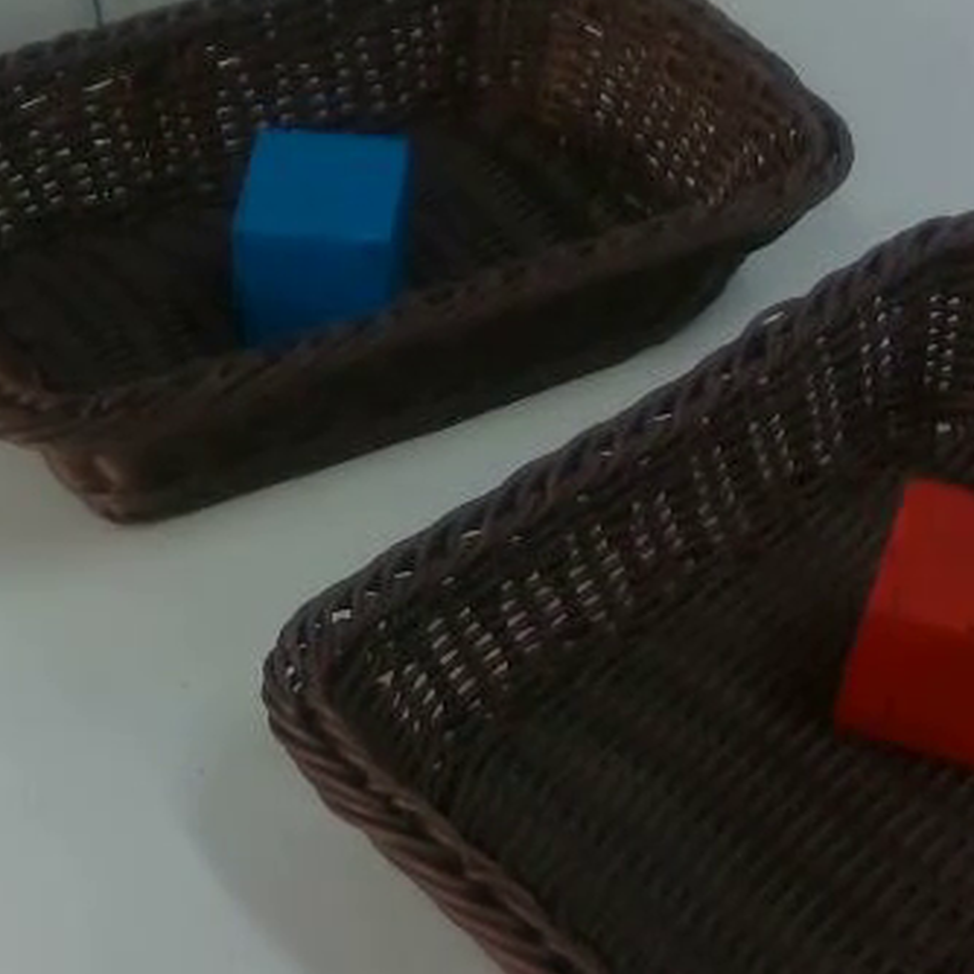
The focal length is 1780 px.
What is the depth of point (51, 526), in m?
0.565
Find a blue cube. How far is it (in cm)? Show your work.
Location: (319, 231)
Edges: (234, 236), (403, 236)
Size in pixels = 403 − 234 = 169 px
True size ≈ 5.2 cm
Distance = focal length × true size ÷ size in pixels = 1780 × 5.2 ÷ 169 = 54.8 cm
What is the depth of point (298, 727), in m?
0.428
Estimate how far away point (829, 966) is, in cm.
43.5
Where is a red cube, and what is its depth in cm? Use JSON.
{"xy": [966, 645], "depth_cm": 44.0}
